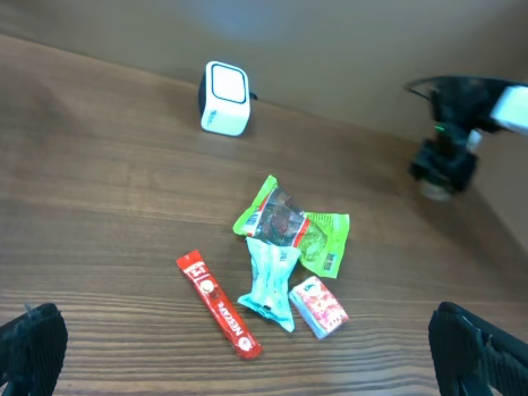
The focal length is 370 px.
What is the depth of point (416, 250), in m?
0.723
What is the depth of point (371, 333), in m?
0.538
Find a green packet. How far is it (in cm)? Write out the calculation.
Location: (274, 221)
Opposite edges: (252, 204), (344, 250)
Size in the image = sqrt((344 - 252)^2 + (250 - 204)^2) = 103 px
Physical size ≈ 16.5 cm
Depth = focal length * physical size / size in the image = 370 * 16.5 / 103 = 59.3 cm
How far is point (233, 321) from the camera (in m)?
0.450
